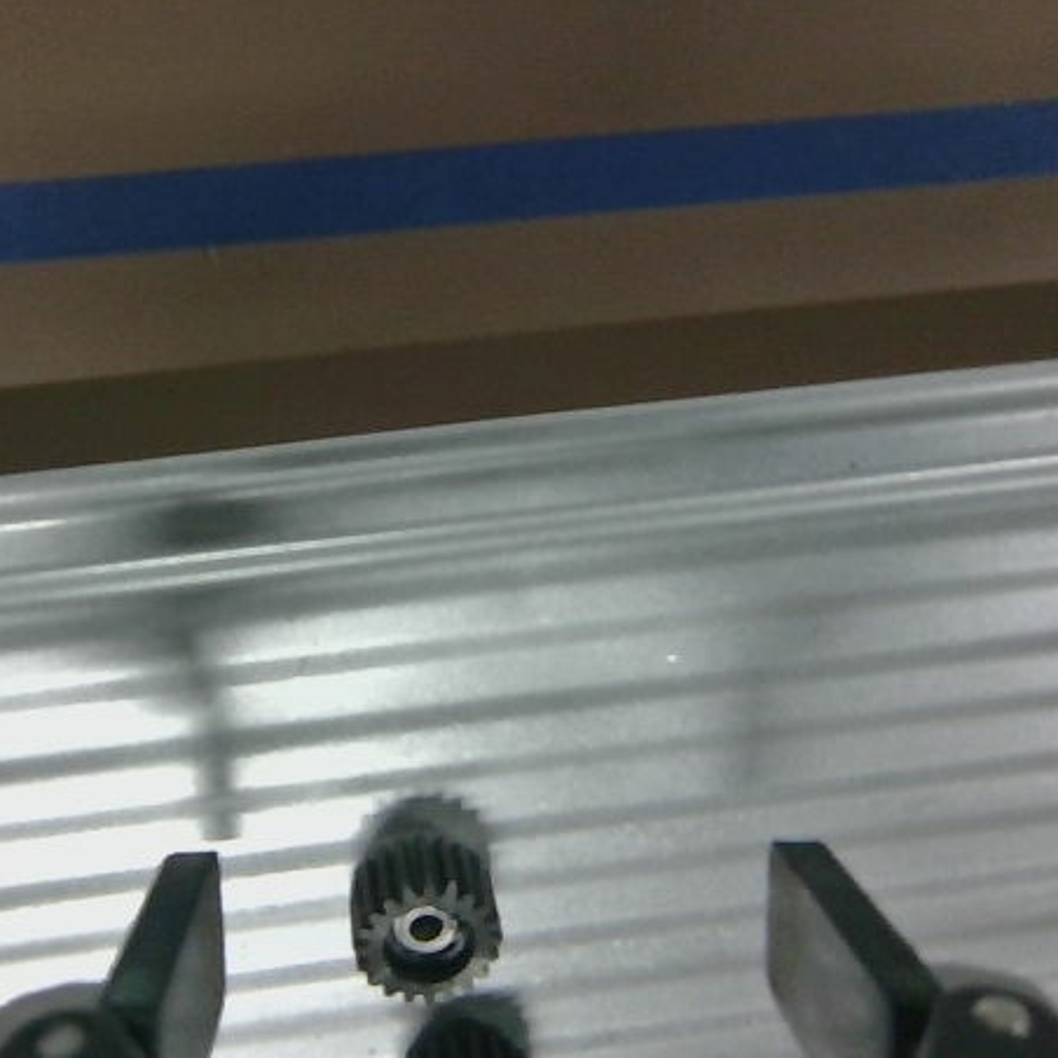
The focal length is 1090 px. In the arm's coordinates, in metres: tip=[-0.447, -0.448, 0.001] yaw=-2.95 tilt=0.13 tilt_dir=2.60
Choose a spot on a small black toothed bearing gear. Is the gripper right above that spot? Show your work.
Small black toothed bearing gear: pixel (429, 935)
Where the gripper would land: (489, 886)
Gap right in the picture ~ -0.009 m
Gap up in the picture ~ -0.008 m
Picture right, in the arm's axes = (cos(yaw), sin(yaw)) = (cos(-2.95), sin(-2.95)) = (-0.982, -0.190)
Picture up, in the arm's axes = (-sin(yaw), cos(yaw)) = (0.190, -0.982)
Move = gap right * picture right + gap up * picture up = -0.009 * (-0.982, -0.190) + (-0.008) * (0.190, -0.982) = (0.007, 0.010) m
Target = tip + move = (-0.447, -0.448) + (0.007, 0.010) = (-0.440, -0.438) m
Distance to move = sqrt(0.007**2 + 0.010**2) = 0.012 m
Lined up (within 0.02 m)? 0.012 < 0.02, so yes
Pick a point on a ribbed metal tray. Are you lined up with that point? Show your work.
Ribbed metal tray: pixel (677, 635)
Where the gripper would land: (489, 886)
Gap right in the picture ~ 0.029 m
Gap up in the picture ~ 0.036 m
Picture right, in the arm's axes = (cos(yaw), sin(yaw)) = (cos(-2.95), sin(-2.95)) = (-0.982, -0.190)
Picture up, in the arm's axes = (-sin(yaw), cos(yaw)) = (0.190, -0.982)
Move = gap right * picture right + gap up * picture up = 0.029 * (-0.982, -0.190) + 0.036 * (0.190, -0.982) = (-0.022, -0.041) m
Target = tip + move = (-0.447, -0.448) + (-0.022, -0.041) = (-0.469, -0.489) m
Distance to move = sqrt((-0.022)**2 + (-0.041)**2) = 0.047 m
Lined up (within 0.02 m)? 0.047 >= 0.02, so no
